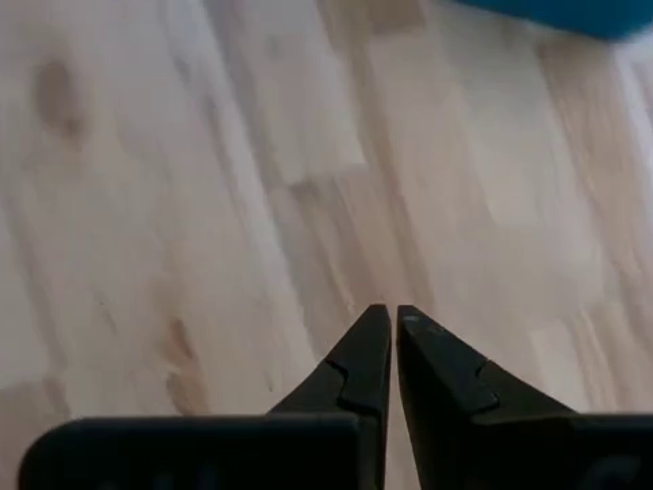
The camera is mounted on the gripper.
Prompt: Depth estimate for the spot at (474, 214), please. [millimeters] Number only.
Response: 183

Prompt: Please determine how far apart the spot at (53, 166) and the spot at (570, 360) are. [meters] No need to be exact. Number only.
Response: 0.22

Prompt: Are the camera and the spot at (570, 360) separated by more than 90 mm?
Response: yes

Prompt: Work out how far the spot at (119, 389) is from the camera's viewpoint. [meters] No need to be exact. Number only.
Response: 0.17

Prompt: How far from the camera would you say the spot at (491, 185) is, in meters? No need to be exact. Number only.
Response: 0.18

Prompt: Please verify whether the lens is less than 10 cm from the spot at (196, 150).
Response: no

